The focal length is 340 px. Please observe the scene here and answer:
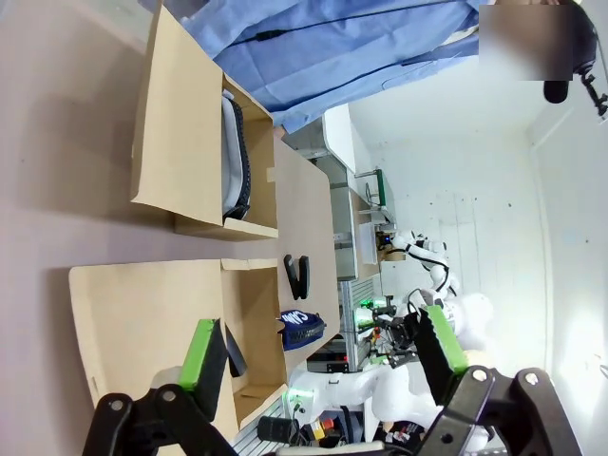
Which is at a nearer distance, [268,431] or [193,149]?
[193,149]

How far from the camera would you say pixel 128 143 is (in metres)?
0.401

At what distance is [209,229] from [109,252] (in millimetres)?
146

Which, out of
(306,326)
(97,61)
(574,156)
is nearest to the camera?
(97,61)

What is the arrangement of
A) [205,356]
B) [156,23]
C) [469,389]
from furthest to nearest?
1. [156,23]
2. [205,356]
3. [469,389]

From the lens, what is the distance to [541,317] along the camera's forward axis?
3.013 meters

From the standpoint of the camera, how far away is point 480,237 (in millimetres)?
3320

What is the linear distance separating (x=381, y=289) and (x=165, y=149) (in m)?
3.357

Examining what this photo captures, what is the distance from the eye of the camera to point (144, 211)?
0.425 metres

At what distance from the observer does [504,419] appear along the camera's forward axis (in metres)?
0.084

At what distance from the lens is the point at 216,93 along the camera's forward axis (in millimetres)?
461

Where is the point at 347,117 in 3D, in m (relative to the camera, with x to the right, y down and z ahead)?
(0.245, -0.653, 1.862)

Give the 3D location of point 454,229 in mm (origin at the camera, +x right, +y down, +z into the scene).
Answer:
(1595, -39, 3414)

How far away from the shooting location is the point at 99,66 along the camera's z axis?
348 mm

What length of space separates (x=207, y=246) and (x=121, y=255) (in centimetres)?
18.3

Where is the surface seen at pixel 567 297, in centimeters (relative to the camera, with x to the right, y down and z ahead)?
(268.6, 65.9, 273.8)

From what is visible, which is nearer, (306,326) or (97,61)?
(97,61)

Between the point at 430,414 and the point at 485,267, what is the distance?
2852 mm

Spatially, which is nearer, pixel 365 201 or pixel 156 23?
pixel 156 23

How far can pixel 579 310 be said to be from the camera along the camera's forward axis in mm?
2522

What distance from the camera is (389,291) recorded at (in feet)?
11.458

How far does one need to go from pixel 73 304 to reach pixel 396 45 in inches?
29.69

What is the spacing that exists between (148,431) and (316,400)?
1.094 metres
